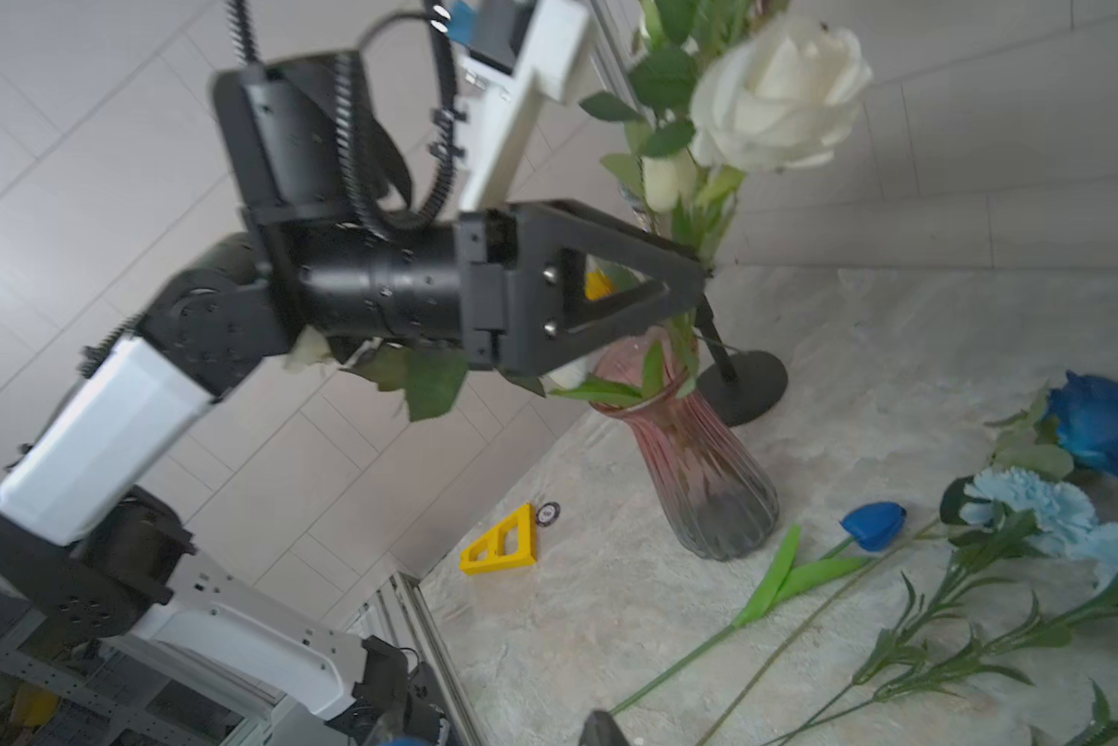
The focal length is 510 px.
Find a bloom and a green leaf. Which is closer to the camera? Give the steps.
Bloom: at (773, 102), depth ≈ 24.3 cm
Green leaf: at (673, 137), depth ≈ 29.7 cm
Comparison: 24.3 < 29.7
Answer: bloom
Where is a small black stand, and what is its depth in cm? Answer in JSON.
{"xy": [743, 385], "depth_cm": 63.4}
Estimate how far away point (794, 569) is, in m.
0.450
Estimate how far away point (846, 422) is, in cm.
52.9
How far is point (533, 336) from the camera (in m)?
0.232
